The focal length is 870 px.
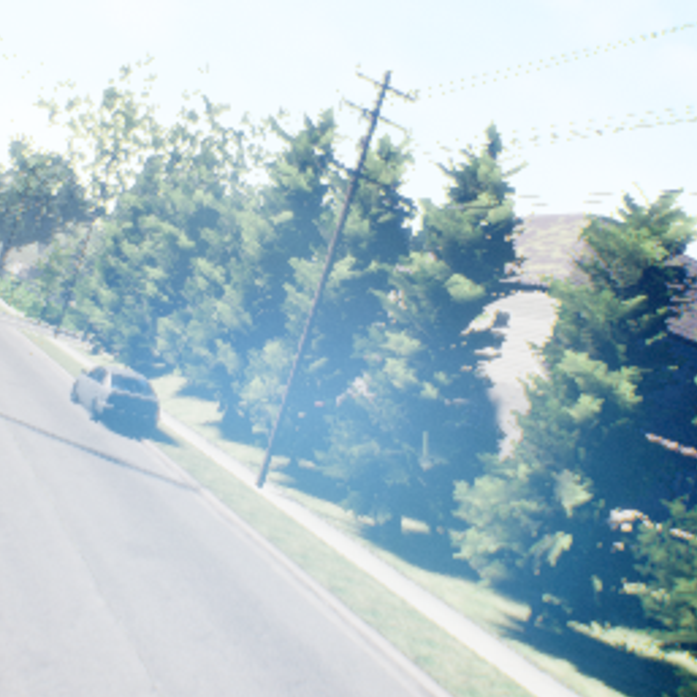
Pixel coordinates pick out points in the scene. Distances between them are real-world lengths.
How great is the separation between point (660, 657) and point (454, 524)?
750cm

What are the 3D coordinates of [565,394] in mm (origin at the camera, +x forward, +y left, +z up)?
(17619, -4115, -855)

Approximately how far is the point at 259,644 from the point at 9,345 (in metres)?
32.5

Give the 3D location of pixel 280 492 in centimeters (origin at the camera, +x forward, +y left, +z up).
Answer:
(2398, 196, -389)

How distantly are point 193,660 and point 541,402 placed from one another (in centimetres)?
951

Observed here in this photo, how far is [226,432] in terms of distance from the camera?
31569 millimetres

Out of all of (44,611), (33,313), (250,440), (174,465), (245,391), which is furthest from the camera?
(33,313)

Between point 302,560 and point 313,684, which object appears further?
point 302,560

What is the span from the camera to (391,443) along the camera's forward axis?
22.3 meters

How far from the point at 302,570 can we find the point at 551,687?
451 cm

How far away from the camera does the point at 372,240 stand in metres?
26.2

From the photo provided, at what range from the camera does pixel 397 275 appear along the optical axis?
885 inches

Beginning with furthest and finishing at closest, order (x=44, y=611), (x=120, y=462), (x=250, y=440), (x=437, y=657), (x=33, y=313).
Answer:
(x=33, y=313) > (x=250, y=440) > (x=120, y=462) > (x=437, y=657) > (x=44, y=611)

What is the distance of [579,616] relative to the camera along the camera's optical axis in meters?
18.3

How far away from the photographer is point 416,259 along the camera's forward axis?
2206 centimetres

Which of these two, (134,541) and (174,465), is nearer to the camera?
(134,541)

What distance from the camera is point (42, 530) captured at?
13321 millimetres

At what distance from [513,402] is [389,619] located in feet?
52.4

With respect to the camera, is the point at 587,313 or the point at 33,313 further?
the point at 33,313

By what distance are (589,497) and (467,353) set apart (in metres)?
6.49

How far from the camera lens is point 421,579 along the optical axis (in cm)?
1950

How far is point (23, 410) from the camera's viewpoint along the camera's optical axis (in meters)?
23.5

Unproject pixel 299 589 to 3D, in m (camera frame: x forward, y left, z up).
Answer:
(15.25, 0.92, -4.12)
